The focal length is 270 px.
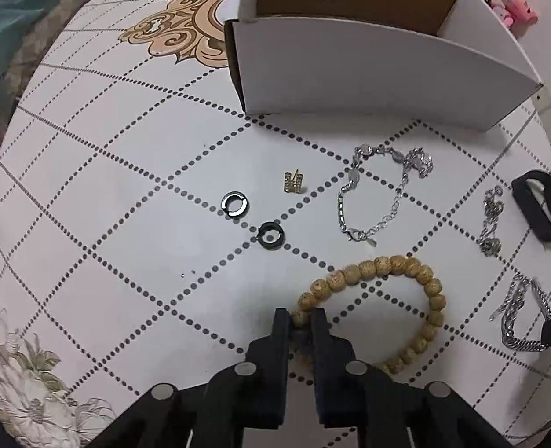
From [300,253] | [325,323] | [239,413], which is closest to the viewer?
[239,413]

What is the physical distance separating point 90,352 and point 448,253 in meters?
0.223

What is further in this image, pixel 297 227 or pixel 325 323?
pixel 297 227

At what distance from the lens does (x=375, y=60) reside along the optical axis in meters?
0.104

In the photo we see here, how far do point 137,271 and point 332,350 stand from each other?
0.355ft

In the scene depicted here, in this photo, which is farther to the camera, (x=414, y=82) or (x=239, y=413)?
(x=414, y=82)

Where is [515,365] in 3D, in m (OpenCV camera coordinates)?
(0.168, 0.097, 0.113)

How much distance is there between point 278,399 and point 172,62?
0.217 m

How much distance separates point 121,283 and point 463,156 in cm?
22.9

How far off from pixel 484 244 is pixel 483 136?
0.087m

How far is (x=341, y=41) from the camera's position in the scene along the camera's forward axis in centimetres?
9.5

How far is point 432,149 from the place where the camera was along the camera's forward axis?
0.148 m

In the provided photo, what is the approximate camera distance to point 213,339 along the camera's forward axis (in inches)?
4.90

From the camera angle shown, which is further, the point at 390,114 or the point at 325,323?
the point at 390,114

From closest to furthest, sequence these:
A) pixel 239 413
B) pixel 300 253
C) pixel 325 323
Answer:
pixel 239 413 < pixel 325 323 < pixel 300 253

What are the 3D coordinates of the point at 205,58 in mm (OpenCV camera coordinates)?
(-54, -122, 168)

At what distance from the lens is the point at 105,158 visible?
15.0 centimetres

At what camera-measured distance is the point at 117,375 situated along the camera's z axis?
4.68 inches

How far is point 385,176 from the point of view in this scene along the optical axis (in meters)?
0.144

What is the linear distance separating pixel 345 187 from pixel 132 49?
21.6 centimetres

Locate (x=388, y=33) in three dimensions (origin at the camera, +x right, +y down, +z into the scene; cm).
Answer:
(4.5, -8.2, 8.6)

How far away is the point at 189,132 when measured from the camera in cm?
15.2

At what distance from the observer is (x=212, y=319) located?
12.7 cm
